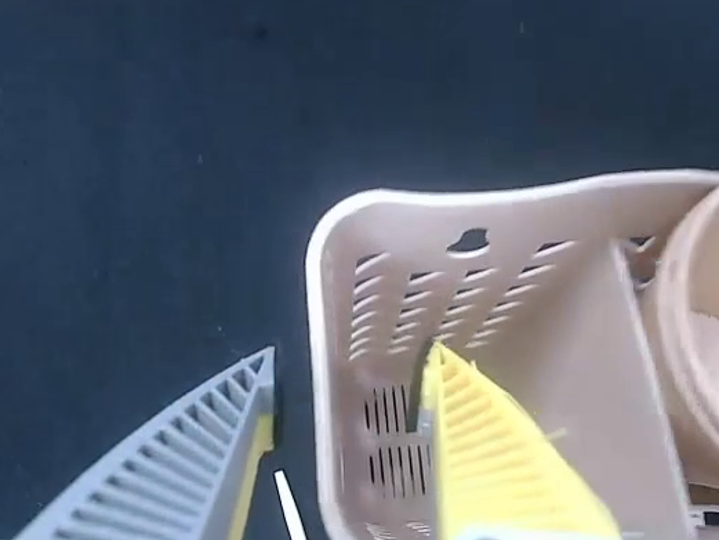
- Tell me the distance from the camera to the spot at pixel (x=84, y=105). Report lengths in centimetres. Round it. Digits only.
= 30
- Tell me the distance from the camera to the spot at pixel (x=631, y=68). Report lengths in centimetres. Round it. Digits only.
= 30
- Tell me the distance from the camera to the spot at pixel (x=607, y=60). Report lengths in centimetres. Round it. Digits only.
= 30
- Tell me the distance from the camera to the spot at pixel (x=50, y=361). Report lengths in centimetres. Round it. Digits only.
= 28
- Tell me the distance from the camera to the spot at pixel (x=180, y=234). Report lengths in centimetres. Round it. Digits only.
= 29
- Tell me the distance from the camera to the spot at pixel (x=218, y=229). Report lengths in centimetres. Round it. Digits only.
= 29
- How far apart, point to point, are the spot at pixel (x=494, y=101) and the spot at pixel (x=180, y=234) in centimetres? Round it. Digits only.
= 16
- What is the depth value of the spot at pixel (x=494, y=101) in centimetres? Round it. Digits only.
= 30
